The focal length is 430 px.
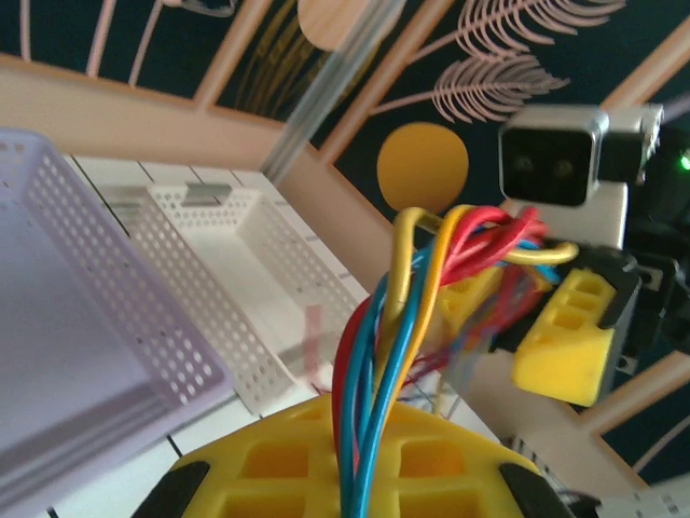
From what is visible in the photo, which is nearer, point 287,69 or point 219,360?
point 219,360

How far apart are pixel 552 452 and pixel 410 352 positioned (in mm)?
850

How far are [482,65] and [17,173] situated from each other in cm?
69.2

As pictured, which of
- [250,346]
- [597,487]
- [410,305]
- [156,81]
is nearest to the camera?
[410,305]

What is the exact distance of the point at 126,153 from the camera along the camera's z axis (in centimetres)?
64.8

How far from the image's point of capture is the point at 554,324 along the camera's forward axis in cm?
16.8

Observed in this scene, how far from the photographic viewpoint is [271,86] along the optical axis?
2.518ft

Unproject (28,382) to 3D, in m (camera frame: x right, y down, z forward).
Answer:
(-0.252, 0.097, 0.338)

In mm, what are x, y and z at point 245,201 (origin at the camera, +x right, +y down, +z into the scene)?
(-147, -90, 641)

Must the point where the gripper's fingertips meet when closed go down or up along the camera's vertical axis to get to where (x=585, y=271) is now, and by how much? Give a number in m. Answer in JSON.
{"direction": "up", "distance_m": 0.030}

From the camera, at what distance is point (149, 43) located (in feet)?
1.784

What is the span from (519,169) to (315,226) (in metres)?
0.731

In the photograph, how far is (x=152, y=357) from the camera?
0.402 meters

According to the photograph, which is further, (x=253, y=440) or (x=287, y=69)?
(x=287, y=69)

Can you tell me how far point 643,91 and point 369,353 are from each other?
76.7cm

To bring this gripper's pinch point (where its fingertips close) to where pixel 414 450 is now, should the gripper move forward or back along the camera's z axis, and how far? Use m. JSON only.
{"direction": "back", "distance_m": 0.021}

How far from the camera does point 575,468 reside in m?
0.746

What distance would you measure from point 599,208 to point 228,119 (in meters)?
0.676

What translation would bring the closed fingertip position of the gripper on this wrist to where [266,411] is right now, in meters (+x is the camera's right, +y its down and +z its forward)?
(-0.084, 0.129, 0.369)

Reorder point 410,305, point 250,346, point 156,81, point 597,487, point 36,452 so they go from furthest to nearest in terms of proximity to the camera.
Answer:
point 597,487, point 156,81, point 250,346, point 36,452, point 410,305

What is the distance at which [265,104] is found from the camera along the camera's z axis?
791 mm

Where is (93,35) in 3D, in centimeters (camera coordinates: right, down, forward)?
(-28.9, -26.2, 48.9)

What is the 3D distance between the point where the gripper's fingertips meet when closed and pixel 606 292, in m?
0.137

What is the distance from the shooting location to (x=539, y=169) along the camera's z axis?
0.667 ft

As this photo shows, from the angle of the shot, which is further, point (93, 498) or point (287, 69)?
point (287, 69)

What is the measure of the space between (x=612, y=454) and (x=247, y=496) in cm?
85.8

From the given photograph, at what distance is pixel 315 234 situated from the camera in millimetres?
923
